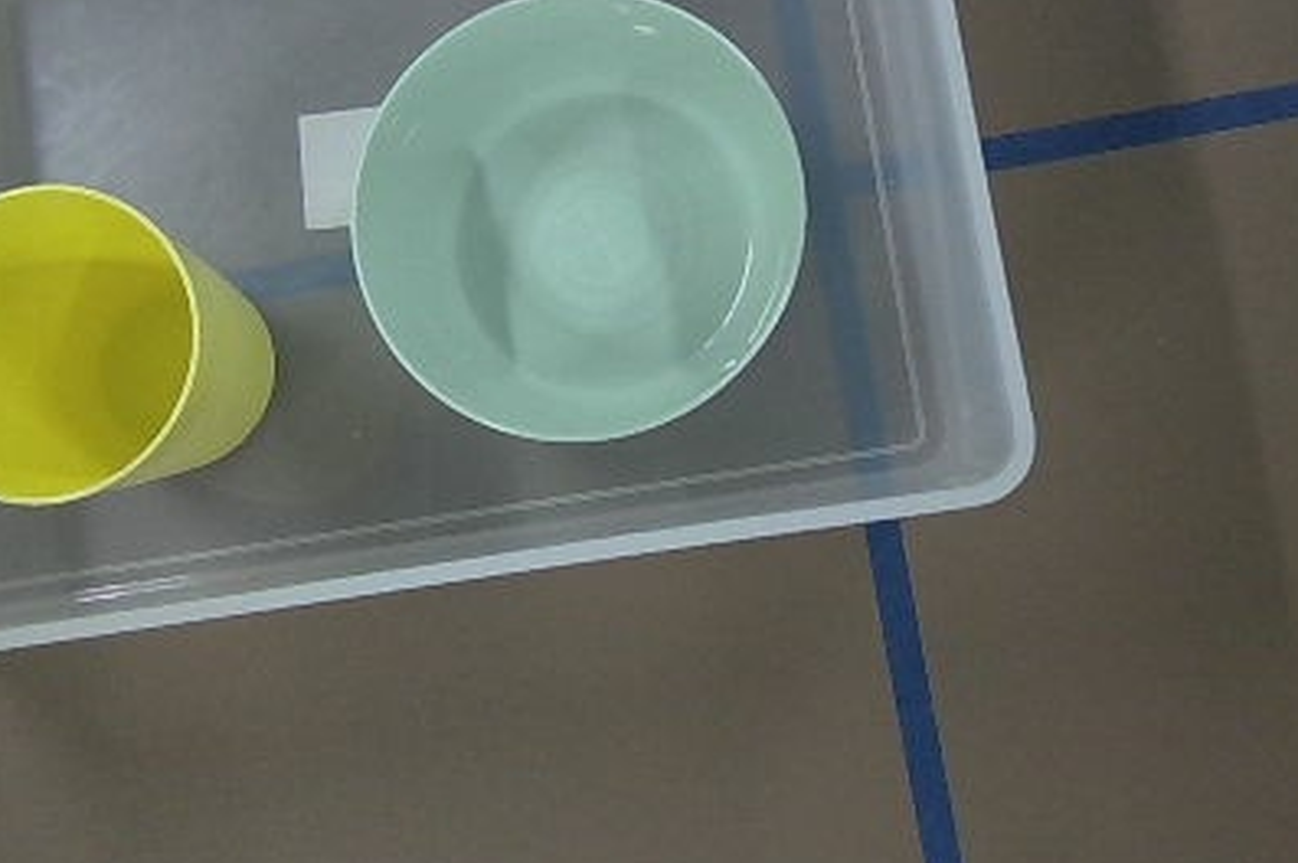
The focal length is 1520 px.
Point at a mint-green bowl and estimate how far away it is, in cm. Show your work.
Location: (577, 233)
Edges: (354, 215), (802, 215)
Apparent size = 802 - 354 = 448 px
Physical size ≈ 11.9 cm
Distance = focal length · physical size / apparent size = 1520 · 11.9 / 448 = 40.4 cm
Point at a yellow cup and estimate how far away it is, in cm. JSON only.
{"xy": [70, 357], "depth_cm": 43.1}
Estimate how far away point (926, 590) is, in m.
0.42
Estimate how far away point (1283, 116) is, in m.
0.43
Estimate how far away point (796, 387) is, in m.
0.43
